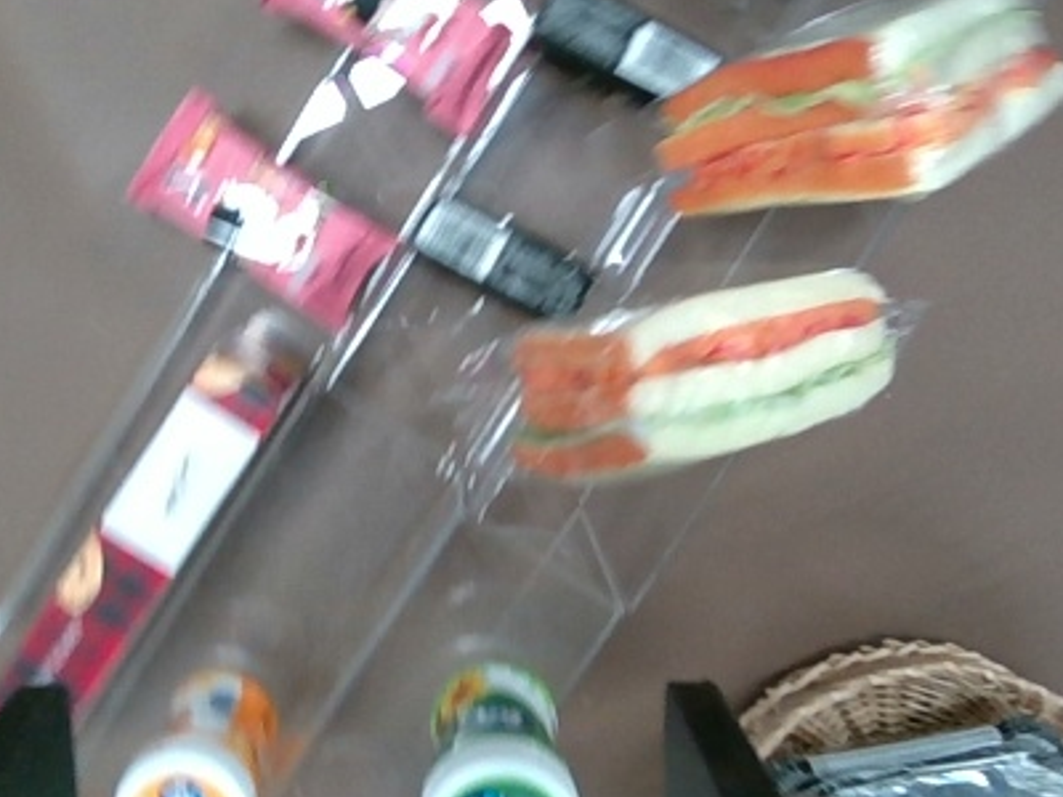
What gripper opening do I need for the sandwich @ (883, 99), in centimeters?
5.6 cm
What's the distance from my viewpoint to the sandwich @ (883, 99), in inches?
11.4 in
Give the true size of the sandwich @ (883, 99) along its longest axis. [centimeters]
13.2 cm
